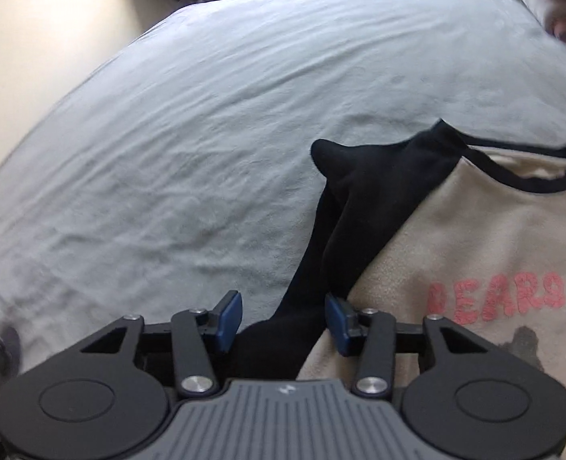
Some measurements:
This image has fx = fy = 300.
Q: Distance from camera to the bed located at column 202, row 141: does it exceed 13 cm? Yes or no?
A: Yes.
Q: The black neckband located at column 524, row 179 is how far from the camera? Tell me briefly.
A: Roughly 17.1 cm.
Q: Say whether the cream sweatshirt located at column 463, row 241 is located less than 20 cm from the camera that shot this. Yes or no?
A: Yes.
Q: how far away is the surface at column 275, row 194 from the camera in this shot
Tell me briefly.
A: Depth: 23.0 cm.
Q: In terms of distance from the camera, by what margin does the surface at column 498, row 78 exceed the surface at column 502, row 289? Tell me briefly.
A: It's 12.6 cm deeper.
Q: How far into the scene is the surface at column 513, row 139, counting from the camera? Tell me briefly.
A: That's 20.5 cm.
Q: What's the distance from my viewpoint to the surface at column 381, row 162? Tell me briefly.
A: Estimated at 18.2 cm.
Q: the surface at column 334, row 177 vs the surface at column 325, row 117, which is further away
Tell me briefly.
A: The surface at column 325, row 117 is more distant.
